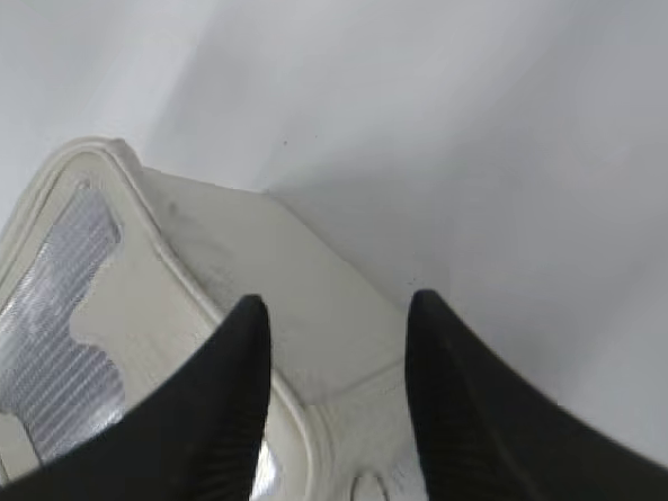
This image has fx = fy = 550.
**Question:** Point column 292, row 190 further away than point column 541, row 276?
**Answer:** yes

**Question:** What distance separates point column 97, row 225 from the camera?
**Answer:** about 0.219 metres

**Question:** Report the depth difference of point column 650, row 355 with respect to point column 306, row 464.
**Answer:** about 0.082 metres

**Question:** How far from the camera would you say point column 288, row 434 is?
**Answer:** about 0.171 metres

